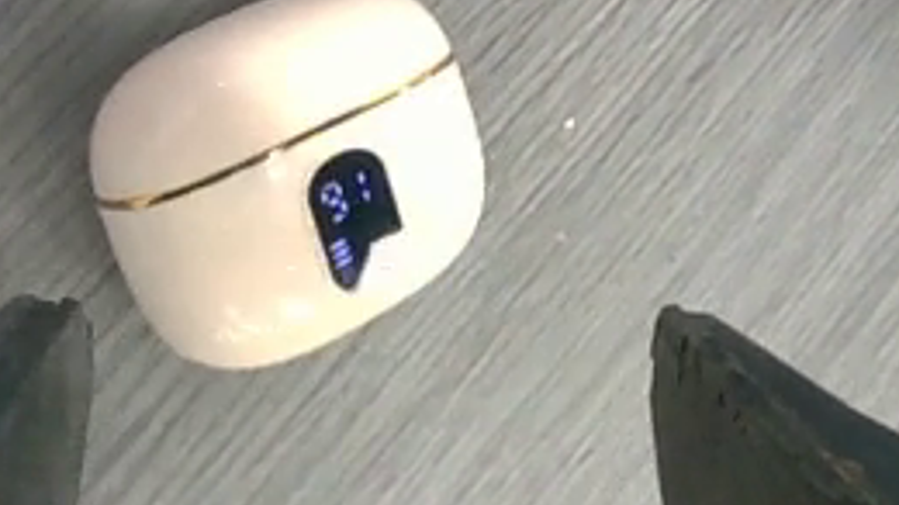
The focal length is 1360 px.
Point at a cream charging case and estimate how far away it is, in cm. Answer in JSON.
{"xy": [285, 160], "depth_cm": 16.9}
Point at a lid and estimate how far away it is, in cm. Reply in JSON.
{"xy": [309, 57], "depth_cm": 17.1}
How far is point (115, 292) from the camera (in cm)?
18.6
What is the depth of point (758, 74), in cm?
23.8
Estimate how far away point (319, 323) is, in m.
0.177
